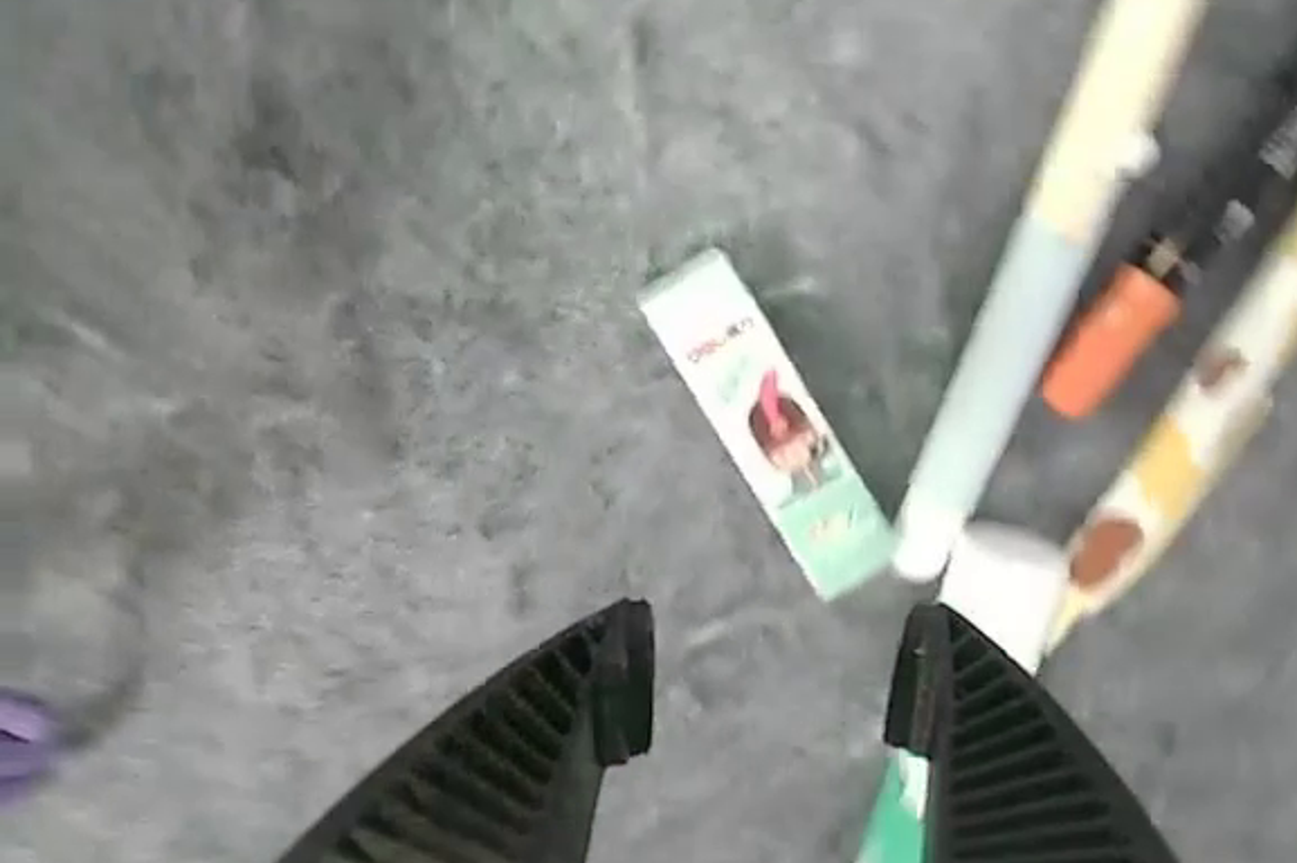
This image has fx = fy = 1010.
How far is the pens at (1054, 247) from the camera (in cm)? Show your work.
Real span ~ 1.5 cm
Edges: (1011, 230), (1091, 262)
Span in the image = sqrt((1091 - 1011)**2 + (262 - 230)**2) = 86 px
Depth = focal length * real span / span in the image = 1010 * 1.5 / 86 = 17.6 cm
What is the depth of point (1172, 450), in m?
0.185
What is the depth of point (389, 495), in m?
0.186
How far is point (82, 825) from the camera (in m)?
0.201
